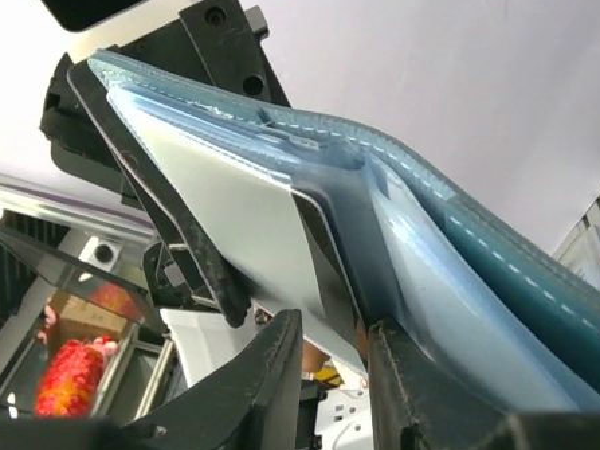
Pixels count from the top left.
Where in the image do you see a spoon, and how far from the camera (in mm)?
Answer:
This image doesn't seem to have a spoon in it.
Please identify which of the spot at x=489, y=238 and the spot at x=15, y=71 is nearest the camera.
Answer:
the spot at x=489, y=238
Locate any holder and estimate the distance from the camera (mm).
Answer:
x=560, y=310, 96 millimetres
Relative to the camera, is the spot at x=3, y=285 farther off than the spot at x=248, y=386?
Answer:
yes
